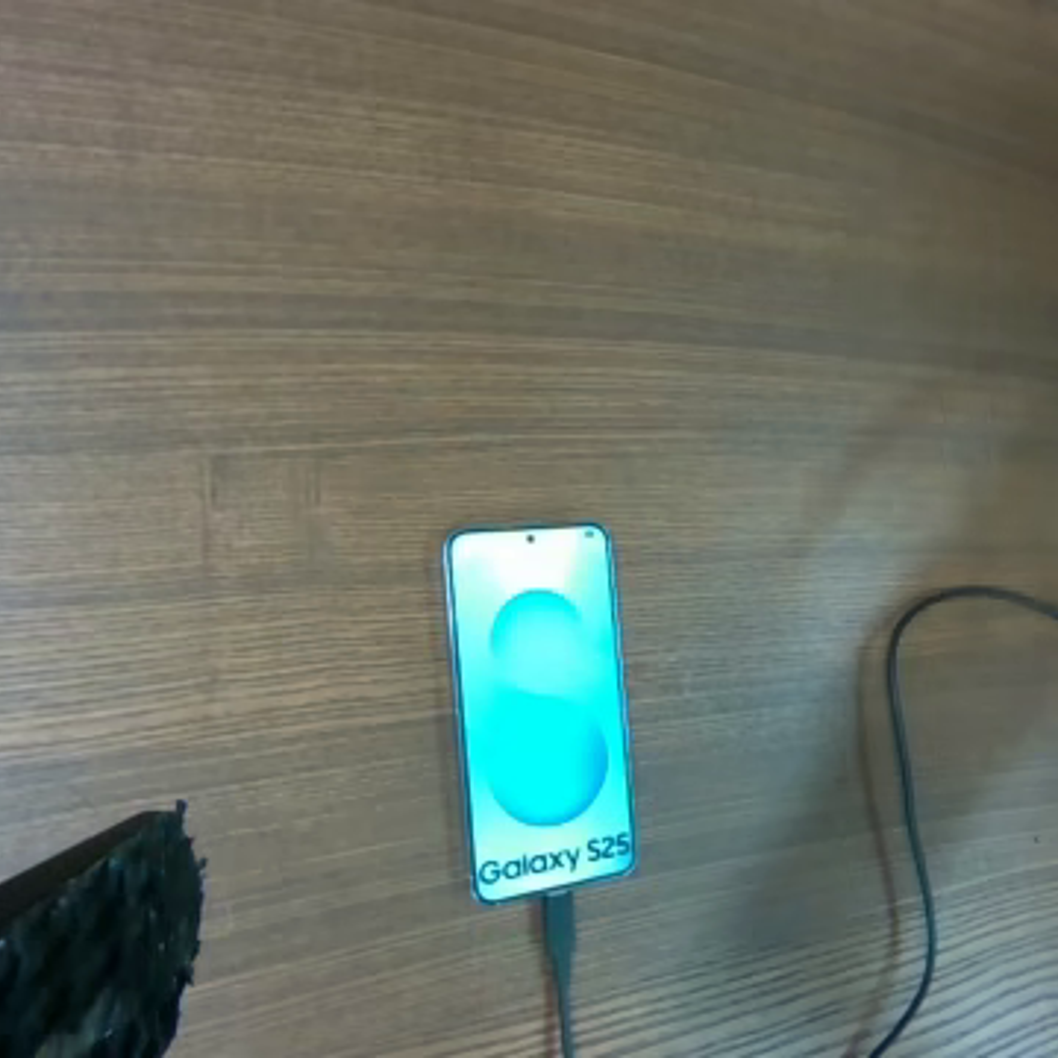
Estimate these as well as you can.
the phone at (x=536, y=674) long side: 144mm
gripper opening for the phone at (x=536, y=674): 68mm
